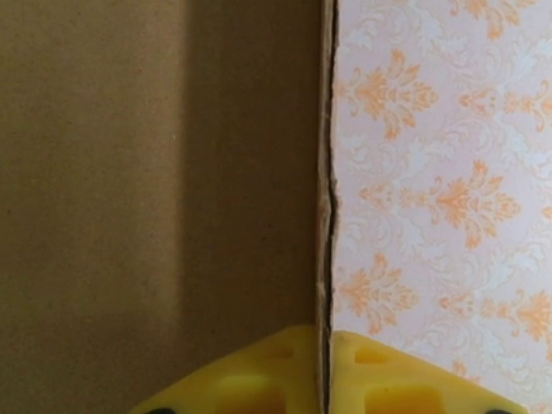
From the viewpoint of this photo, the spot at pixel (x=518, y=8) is 30 cm away.
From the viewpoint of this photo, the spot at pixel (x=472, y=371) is 35 cm away.
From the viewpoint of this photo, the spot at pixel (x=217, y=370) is 8 cm away.
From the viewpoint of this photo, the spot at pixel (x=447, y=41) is 32 cm away.
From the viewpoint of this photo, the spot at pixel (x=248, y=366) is 8 cm away.
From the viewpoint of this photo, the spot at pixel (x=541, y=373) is 33 cm away.
